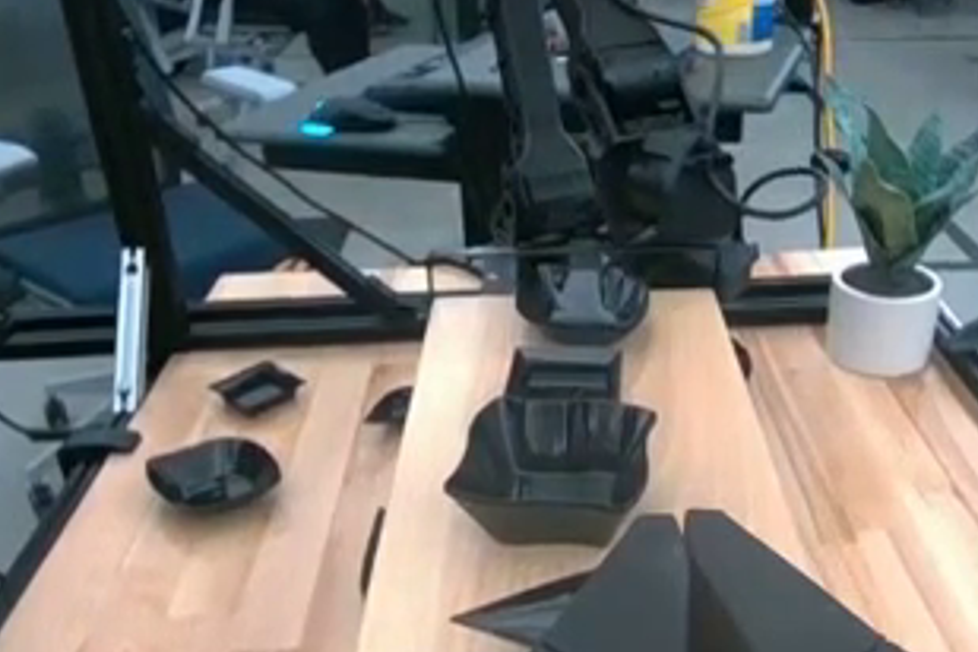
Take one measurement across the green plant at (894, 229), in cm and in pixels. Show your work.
Physical size ≈ 14.7 cm
Opposite edges: (880, 295), (918, 128)
Size in the image = √((918 − 880)² + (295 − 128)²) = 171 px
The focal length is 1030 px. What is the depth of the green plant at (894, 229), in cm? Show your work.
Depth = focal length × physical size ÷ size in the image = 1030 × 14.7 ÷ 171 = 88.5 cm
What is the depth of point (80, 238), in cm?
193.8
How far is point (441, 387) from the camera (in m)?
0.60
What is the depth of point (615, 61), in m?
0.74
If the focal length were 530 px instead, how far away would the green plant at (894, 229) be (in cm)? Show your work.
Depth = focal length × physical size ÷ size in the image = 530 × 14.7 ÷ 171 = 45.6 cm
